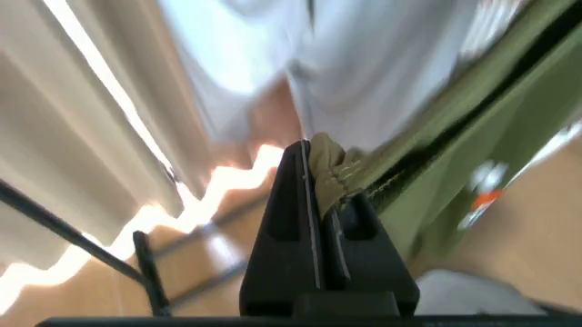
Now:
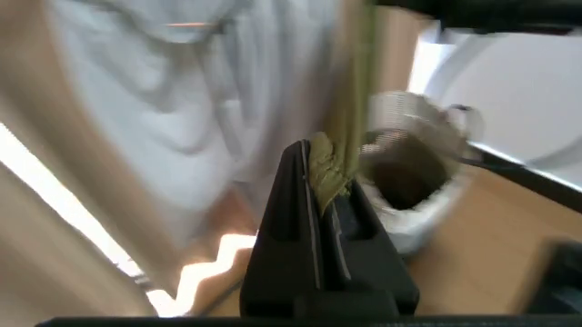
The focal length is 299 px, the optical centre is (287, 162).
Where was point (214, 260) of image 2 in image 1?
[249, 168]
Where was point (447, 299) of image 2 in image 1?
[500, 265]
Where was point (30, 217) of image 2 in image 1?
[55, 64]
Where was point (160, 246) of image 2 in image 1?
[194, 139]
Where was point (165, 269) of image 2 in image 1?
[195, 163]
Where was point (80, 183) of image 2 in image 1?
[112, 33]
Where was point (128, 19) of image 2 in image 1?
out of view
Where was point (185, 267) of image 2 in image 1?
[218, 167]
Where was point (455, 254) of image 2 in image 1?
[518, 219]
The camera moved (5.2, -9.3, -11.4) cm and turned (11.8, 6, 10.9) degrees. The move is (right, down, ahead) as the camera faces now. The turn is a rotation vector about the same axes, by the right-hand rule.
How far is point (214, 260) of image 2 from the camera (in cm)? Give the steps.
Same point in image 1: (249, 168)
Lens distortion: small
Without the rotation = (249, 168) rotated by (-11.8, -6, -10.9) degrees = (223, 242)
Shift in y = 242 − 260 = -18 px
Pixels from centre = 242 − 162 = 80 px
Depth = (focal length × move down − pixels from centre × move ahead) ÷ shift = (299 × (-9.3) − 80 × (-11.4)) ÷ (-18) = (-2780.7 − (-912)) ÷ (-18) = -1868.7 ÷ (-18) = 103.8 cm
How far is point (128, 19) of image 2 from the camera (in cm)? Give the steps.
Same point in image 1: out of view, so can't triangulate
Depth by eye ≈ 39.5 cm
